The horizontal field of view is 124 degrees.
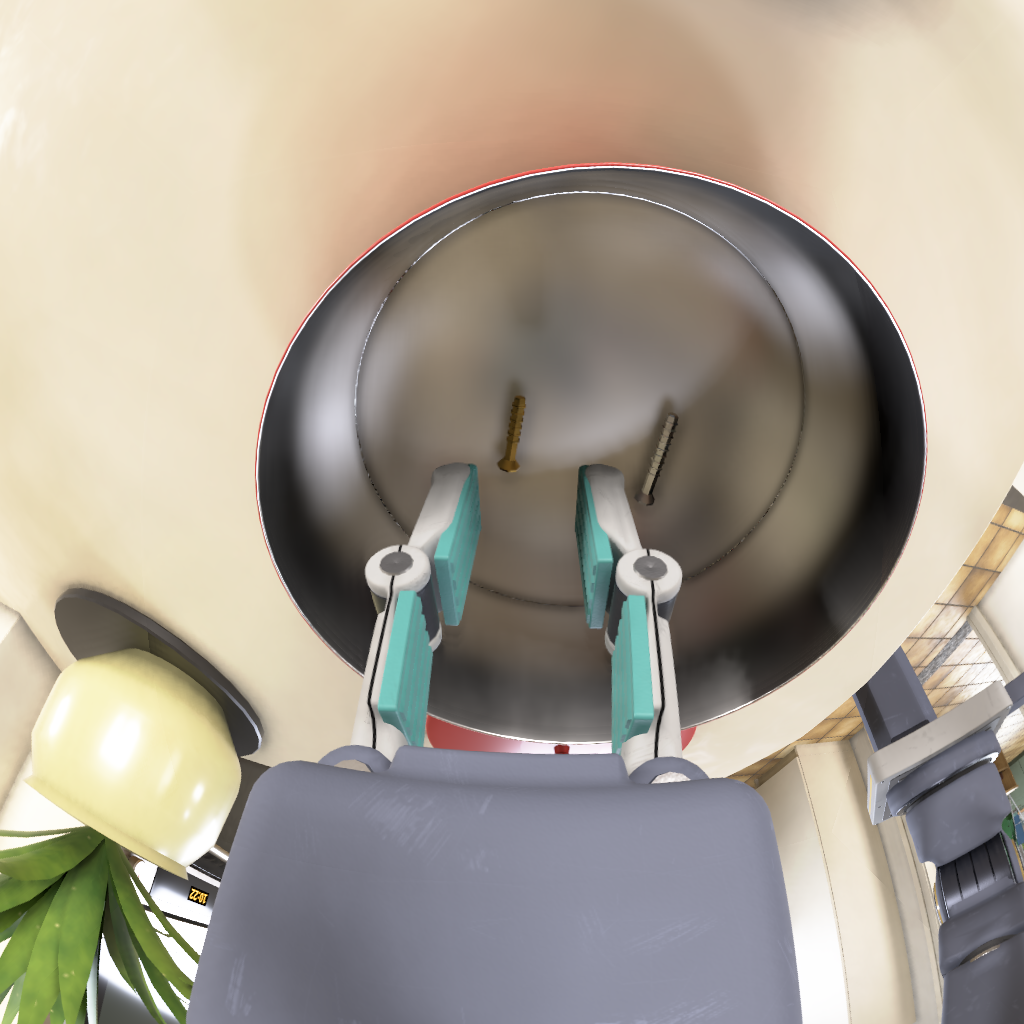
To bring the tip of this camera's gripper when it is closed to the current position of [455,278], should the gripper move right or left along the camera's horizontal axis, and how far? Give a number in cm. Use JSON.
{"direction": "left", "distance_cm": 2.4}

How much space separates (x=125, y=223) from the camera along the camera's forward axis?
0.135 meters

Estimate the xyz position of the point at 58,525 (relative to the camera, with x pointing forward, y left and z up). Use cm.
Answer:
(24.7, 35.3, -1.0)

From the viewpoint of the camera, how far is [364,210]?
0.142 metres

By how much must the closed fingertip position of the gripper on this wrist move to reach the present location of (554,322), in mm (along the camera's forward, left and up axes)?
(26, -11, 73)

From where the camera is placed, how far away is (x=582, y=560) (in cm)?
12.9

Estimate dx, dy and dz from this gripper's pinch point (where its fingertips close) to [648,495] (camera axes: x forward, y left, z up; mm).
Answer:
(58, -53, 11)

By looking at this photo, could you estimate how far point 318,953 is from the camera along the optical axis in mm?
31

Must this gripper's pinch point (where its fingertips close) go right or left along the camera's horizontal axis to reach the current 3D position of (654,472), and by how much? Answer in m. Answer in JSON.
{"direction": "right", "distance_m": 0.054}

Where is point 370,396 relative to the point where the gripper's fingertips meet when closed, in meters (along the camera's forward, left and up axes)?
(0.046, 0.062, 0.051)

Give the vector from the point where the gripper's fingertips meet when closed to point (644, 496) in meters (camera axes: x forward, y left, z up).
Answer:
(0.058, -0.052, 0.010)

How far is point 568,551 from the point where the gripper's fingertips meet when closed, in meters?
0.091

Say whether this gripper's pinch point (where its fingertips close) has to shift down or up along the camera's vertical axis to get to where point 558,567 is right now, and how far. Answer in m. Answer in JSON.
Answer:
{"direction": "down", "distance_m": 0.023}

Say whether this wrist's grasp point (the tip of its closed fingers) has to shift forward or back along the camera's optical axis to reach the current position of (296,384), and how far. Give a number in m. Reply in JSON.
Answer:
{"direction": "back", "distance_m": 0.024}

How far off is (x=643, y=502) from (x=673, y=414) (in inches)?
1.58

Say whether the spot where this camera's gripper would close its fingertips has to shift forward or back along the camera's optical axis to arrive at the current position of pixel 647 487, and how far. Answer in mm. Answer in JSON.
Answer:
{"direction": "forward", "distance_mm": 57}

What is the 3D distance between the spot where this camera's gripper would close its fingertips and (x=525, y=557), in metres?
0.093

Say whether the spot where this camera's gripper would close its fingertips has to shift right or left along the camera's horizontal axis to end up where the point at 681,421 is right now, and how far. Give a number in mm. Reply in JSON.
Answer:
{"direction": "right", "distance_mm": 64}
